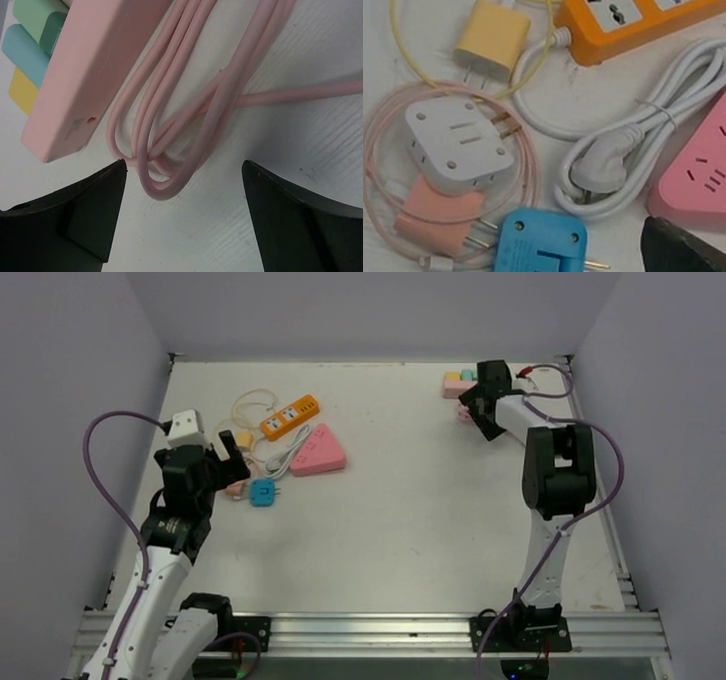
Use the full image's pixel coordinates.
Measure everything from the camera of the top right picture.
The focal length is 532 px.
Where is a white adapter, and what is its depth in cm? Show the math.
Pixel: (460, 140)
Endpoints: (416, 162), (493, 123)
Span in the image = √((493 − 416)² + (162 − 123)²) = 86 px
Actual span ≈ 5.5 cm
Depth = focal length × actual span ÷ span in the image = 532 × 5.5 ÷ 86 = 34.0 cm
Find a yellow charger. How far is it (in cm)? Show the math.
Pixel: (488, 45)
Endpoints: (480, 72), (505, 7)
Span in the image = √((505 − 480)² + (72 − 7)²) = 70 px
Actual span ≈ 4.8 cm
Depth = focal length × actual span ÷ span in the image = 532 × 4.8 ÷ 70 = 36.5 cm
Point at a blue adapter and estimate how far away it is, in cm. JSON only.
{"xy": [540, 264], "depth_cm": 31.9}
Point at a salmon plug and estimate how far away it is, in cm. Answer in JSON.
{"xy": [438, 215], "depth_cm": 30.9}
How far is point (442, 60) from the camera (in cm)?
37.3
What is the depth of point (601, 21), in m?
0.368
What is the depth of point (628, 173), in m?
0.345
